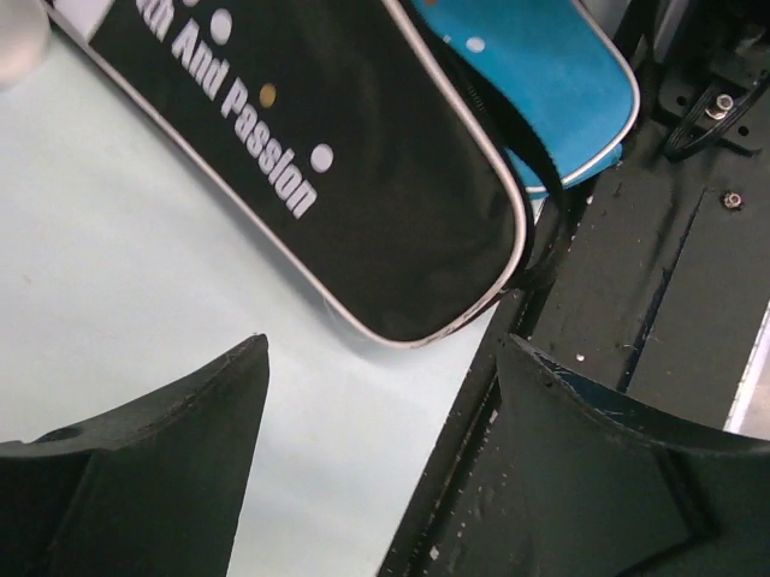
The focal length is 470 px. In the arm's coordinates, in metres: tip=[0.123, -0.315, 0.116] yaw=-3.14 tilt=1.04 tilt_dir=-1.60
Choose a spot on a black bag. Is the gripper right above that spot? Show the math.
Black bag: at (341, 123)
Spot straight below the gripper: (374, 356)
Error right in the image ≈ -0.017 m
Error up in the image ≈ 0.105 m
Image right, in the arm's axes = (cos(yaw), sin(yaw)) = (cos(-3.14), sin(-3.14)) = (-1.000, -0.002)
Image up, in the arm's axes = (-sin(yaw), cos(yaw)) = (0.002, -1.000)
Move = error right × image right + error up × image up = -0.017 × (-1.000, -0.002) + 0.105 × (0.002, -1.000) = (0.017, -0.105) m
New position = tip + move = (0.123, -0.315) + (0.017, -0.105) = (0.140, -0.420) m
Distance to move = √(0.017² + (-0.105)²) = 0.106 m
Lined up (within 0.02 m)? 0.106 ≥ 0.02, so no
